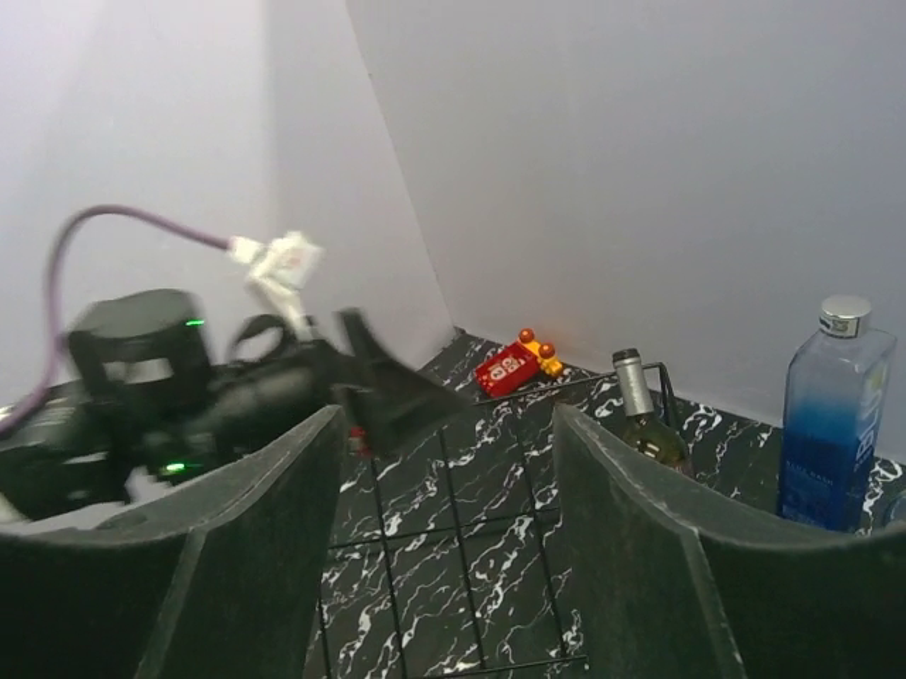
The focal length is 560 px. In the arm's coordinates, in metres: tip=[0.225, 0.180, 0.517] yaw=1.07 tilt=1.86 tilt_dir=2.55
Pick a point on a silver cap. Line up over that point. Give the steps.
Silver cap: at (844, 311)
Spot straight below the gripper: below the picture
Error right in the picture ≈ 0.268 m
Error up in the picture ≈ 0.263 m
Picture right, in the arm's axes = (cos(yaw), sin(yaw)) = (cos(1.07), sin(1.07)) = (0.480, 0.877)
Picture up, in the arm's axes = (-sin(yaw), cos(yaw)) = (-0.877, 0.480)
Move = error right × picture right + error up × picture up = 0.268 × (0.480, 0.877) + 0.263 × (-0.877, 0.480) = (-0.102, 0.361) m
Goal = tip + move = (0.225, 0.180) + (-0.102, 0.361) = (0.123, 0.541) m
Length of the move = √((-0.102)² + 0.361²) = 0.375 m
Lined up before moving (within 0.02 m)? 0.375 ≥ 0.02, so no
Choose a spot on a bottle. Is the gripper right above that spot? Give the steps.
Bottle: at (838, 374)
Spot straight below the gripper: below the picture
Error right in the picture ≈ 0.259 m
Error up in the picture ≈ 0.248 m
Picture right, in the arm's axes = (cos(yaw), sin(yaw)) = (cos(1.07), sin(1.07)) = (0.480, 0.877)
Picture up, in the arm's axes = (-sin(yaw), cos(yaw)) = (-0.877, 0.480)
Move = error right × picture right + error up × picture up = 0.259 × (0.480, 0.877) + 0.248 × (-0.877, 0.480) = (-0.093, 0.346) m
Goal = tip + move = (0.225, 0.180) + (-0.093, 0.346) = (0.132, 0.526) m
Length of the move = √((-0.093)² + 0.346²) = 0.358 m
Lined up (within 0.02 m)? 0.358 ≥ 0.02, so no
